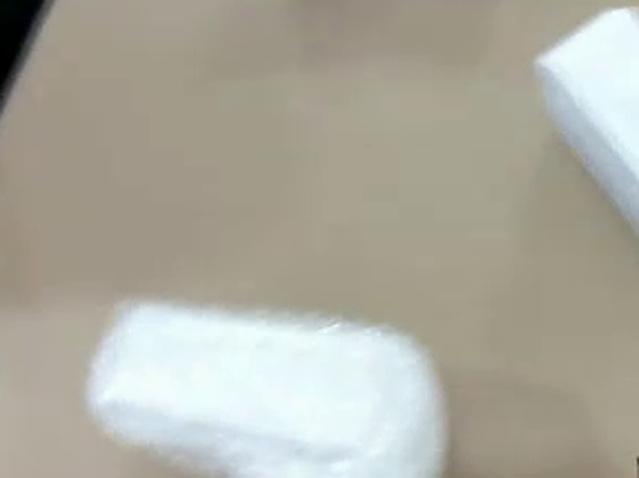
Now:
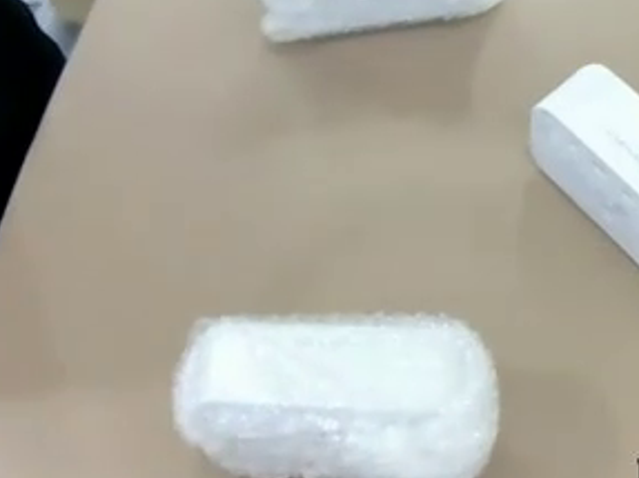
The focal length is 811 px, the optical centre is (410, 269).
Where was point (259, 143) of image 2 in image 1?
[241, 81]
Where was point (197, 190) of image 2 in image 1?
[169, 134]
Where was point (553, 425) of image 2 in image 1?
[527, 453]
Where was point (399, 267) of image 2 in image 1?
[375, 242]
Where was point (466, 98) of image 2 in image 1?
[481, 36]
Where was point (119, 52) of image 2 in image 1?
out of view
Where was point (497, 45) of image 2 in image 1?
out of view
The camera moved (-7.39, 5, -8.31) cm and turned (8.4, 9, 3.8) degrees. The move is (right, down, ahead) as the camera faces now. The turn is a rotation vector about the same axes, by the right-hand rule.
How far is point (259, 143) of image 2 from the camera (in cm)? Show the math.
In image 1: (241, 81)
Lens distortion: small
With the camera's turn undone = (241, 81) rotated by (-8.4, -9, -3.8) degrees = (99, 213)
Disparity in x = 99 − 259 = -160 px
Pixels from centre = 99 − 410 = -311 px
Depth = (focal length × move right − pixels from centre × move ahead) / disparity = (811 × (-7.39) − (-311) × (-8.31)) / (-160) = (-5993.29 − 2584.41) / (-160) = -8577.7 / (-160) = 53.6 cm
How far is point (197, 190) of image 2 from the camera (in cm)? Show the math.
In image 1: (169, 134)
Lens distortion: too large to triangulate
Estimated depth ≈ 51.5 cm
